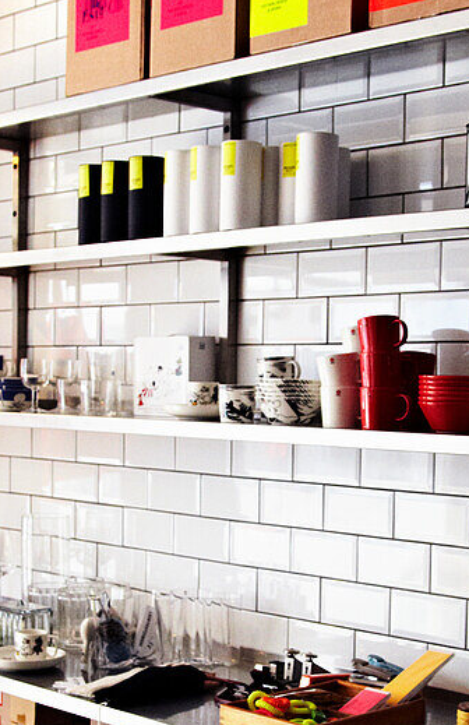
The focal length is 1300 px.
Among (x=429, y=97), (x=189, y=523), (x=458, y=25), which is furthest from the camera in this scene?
(x=189, y=523)

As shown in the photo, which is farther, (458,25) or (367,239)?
(367,239)

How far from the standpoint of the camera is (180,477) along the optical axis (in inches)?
138

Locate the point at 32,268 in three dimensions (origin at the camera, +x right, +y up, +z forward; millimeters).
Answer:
(-612, 279, 4101)

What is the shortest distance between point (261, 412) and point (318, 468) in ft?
1.15

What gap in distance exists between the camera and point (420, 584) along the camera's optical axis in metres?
2.82

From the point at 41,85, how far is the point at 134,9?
0.98 metres

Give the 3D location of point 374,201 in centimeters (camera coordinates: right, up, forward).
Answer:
(32, 36, 298)

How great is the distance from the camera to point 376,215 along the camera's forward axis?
2.93 m

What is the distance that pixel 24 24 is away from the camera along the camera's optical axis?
418cm

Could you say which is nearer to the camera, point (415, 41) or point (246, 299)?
point (415, 41)

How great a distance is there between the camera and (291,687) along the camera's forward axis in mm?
2668

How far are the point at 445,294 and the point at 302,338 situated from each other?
0.45m

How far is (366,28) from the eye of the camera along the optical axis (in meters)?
2.65

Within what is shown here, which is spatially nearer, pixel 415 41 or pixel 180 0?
pixel 415 41

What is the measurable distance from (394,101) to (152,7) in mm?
607

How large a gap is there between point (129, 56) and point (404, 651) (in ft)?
4.99

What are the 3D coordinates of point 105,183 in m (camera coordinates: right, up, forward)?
(-0.31, 0.43, 3.31)

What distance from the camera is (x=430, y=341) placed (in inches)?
112

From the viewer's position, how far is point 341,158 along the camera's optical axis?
2857mm

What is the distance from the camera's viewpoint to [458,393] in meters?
2.37

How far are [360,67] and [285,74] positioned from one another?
175 mm

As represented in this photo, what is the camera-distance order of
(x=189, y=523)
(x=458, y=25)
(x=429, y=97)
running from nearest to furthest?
(x=458, y=25) < (x=429, y=97) < (x=189, y=523)
